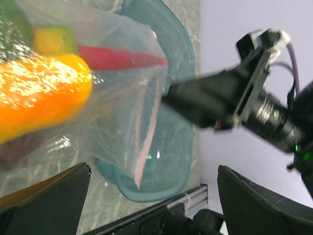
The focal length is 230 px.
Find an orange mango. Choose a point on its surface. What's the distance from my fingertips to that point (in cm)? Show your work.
Where the fingertips would meet: pixel (153, 169), depth ≈ 14.9 cm
Orange mango: pixel (29, 97), depth ≈ 18.0 cm
Forward = object depth - fingertip depth = 18.0 - 14.9 = 3.1 cm
Right of the fingertips ≈ -9.9 cm
Down from the fingertips ≈ -5.3 cm
Total distance = √(forward² + right² + down²) = √(3.1² + (-9.9)² + (-5.3)²) = 11.6 cm
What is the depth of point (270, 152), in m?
0.709
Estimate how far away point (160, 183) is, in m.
0.563
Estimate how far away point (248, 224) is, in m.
0.096
